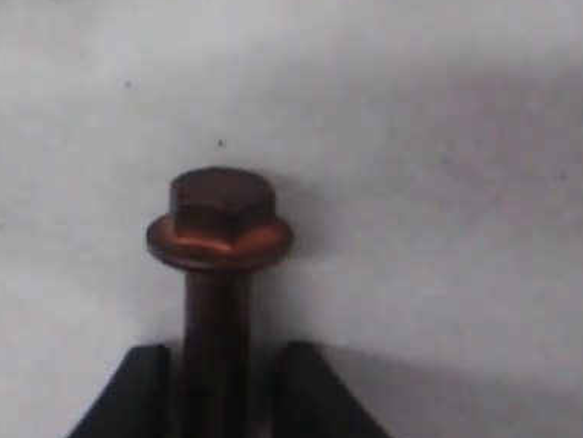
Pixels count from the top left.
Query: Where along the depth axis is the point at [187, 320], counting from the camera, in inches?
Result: Roughly 3.9 inches.
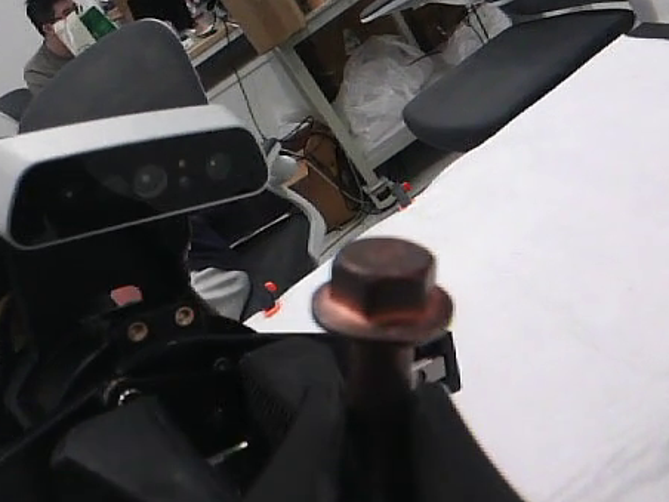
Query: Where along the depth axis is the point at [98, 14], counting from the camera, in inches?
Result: Roughly 114.6 inches.
